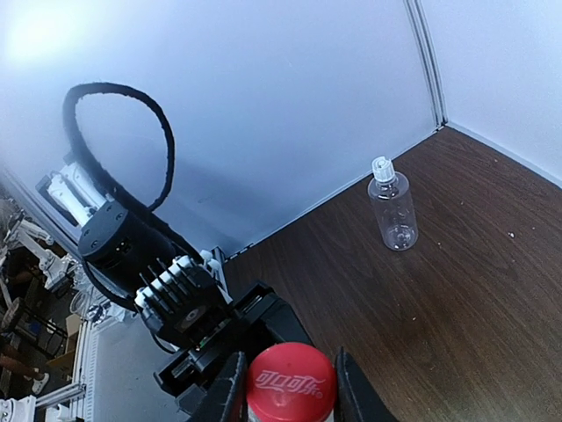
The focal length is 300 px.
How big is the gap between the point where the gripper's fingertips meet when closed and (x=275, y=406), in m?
0.019

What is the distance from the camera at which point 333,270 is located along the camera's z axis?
1.839ft

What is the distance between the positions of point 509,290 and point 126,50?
0.783m

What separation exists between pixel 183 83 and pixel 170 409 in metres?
0.638

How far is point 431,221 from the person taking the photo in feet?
1.747

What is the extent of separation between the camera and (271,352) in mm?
88

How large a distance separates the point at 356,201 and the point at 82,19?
692mm

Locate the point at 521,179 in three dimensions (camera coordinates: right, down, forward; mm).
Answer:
(492, -62, 485)

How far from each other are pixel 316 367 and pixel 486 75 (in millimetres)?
699

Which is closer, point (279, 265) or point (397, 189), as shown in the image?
point (397, 189)

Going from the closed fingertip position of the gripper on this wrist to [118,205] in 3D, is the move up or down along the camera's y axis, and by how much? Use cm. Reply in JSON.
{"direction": "up", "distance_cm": 5.8}

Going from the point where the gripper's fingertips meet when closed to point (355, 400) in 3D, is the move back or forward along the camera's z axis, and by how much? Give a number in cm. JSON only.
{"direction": "back", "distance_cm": 2.8}

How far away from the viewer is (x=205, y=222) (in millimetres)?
701

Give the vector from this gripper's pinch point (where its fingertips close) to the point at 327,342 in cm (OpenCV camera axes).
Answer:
(6.9, 16.5, 36.4)

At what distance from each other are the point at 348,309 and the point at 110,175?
1.799 feet

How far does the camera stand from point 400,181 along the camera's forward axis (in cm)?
44.1

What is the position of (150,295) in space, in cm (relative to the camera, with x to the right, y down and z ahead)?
(-5.7, 3.7, 11.5)

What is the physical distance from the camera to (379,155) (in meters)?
0.772

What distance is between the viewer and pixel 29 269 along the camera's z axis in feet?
7.792

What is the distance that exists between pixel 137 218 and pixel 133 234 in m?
0.013

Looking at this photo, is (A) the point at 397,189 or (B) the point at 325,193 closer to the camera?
(A) the point at 397,189

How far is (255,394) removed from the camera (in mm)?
78

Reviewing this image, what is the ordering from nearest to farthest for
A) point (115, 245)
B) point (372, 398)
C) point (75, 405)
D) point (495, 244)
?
point (372, 398) < point (115, 245) < point (495, 244) < point (75, 405)

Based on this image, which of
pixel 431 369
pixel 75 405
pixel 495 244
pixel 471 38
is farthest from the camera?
pixel 75 405

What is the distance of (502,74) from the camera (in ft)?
1.516

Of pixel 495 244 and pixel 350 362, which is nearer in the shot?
pixel 350 362

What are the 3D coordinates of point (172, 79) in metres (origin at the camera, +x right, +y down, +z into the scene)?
(-0.219, -0.252, 0.514)
